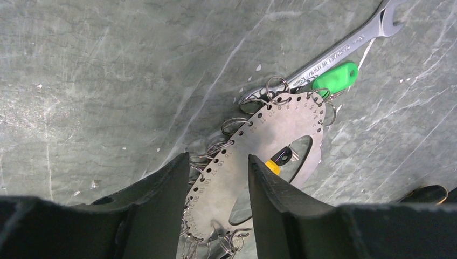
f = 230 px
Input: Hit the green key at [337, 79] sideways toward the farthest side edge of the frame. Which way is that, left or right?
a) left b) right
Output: a
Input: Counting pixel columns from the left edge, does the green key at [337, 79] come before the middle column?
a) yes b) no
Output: b
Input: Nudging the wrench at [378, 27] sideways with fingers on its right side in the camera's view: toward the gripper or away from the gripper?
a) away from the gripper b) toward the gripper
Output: b
